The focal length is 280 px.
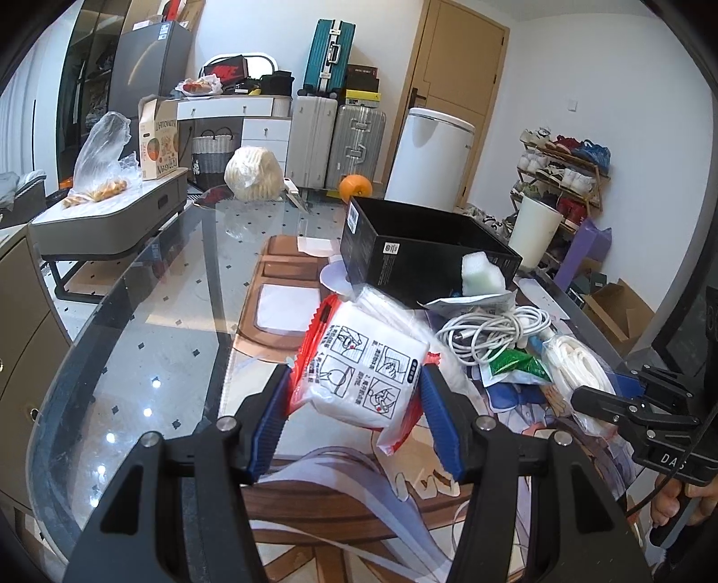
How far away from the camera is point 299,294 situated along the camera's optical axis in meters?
0.258

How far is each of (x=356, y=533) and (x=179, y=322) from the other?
0.207 meters

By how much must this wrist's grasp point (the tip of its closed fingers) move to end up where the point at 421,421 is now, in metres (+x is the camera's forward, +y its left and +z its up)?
(0.035, -0.042, -0.047)

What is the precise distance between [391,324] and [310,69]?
2.018m

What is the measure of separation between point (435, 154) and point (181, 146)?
92.64 inches

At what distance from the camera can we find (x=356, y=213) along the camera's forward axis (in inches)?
10.85

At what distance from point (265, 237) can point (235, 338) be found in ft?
0.621

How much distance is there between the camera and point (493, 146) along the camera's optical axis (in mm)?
2115

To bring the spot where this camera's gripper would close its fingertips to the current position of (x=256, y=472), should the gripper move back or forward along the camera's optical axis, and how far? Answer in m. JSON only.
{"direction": "back", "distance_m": 0.066}

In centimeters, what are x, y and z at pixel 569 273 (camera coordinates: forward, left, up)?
(121.2, -118.7, 13.6)

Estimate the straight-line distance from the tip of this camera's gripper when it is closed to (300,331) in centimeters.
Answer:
10.0

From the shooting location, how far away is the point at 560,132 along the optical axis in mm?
1324

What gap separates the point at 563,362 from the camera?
0.150 metres

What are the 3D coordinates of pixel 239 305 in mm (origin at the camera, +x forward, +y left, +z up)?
(232, 106, -6)

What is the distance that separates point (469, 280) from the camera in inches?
8.90

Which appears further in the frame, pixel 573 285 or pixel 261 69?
pixel 261 69

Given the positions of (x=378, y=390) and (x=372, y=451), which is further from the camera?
(x=372, y=451)

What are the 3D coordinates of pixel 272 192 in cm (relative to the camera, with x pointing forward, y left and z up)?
(45.8, 15.5, 19.1)

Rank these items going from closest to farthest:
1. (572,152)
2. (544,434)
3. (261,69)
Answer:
1. (544,434)
2. (572,152)
3. (261,69)

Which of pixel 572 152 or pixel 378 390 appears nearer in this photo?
pixel 378 390

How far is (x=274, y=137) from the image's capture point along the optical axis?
64.22 inches

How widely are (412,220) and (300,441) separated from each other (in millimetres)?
287

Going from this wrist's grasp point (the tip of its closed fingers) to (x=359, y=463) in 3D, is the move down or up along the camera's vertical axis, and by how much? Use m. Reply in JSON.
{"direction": "down", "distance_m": 0.060}

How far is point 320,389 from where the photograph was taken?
99 mm

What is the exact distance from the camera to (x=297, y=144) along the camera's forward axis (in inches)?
65.92

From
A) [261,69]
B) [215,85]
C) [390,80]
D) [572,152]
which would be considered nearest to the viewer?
[572,152]

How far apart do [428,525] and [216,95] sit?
225.2 cm
